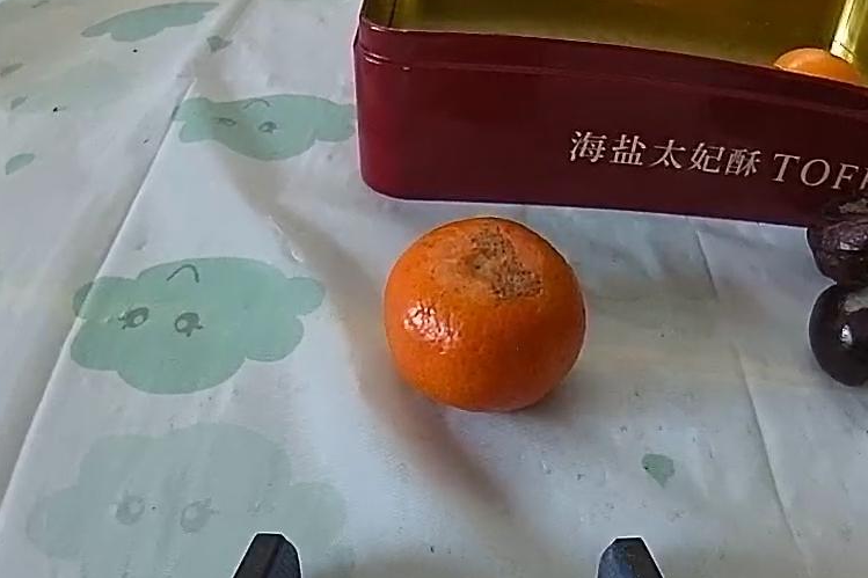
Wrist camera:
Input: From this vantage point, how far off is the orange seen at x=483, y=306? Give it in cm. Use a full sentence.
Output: In camera coordinates, the orange seen at x=483, y=306 has a depth of 13.4 centimeters.
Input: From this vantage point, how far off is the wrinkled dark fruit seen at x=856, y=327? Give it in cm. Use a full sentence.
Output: In camera coordinates, the wrinkled dark fruit seen at x=856, y=327 has a depth of 15.1 centimeters.
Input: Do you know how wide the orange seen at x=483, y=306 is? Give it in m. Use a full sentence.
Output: Side to side, the width of the orange seen at x=483, y=306 is about 0.040 meters.
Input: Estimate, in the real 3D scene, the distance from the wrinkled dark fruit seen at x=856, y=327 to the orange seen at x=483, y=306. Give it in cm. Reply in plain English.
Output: Straight-line distance, the wrinkled dark fruit seen at x=856, y=327 to the orange seen at x=483, y=306: 9.3 centimeters.
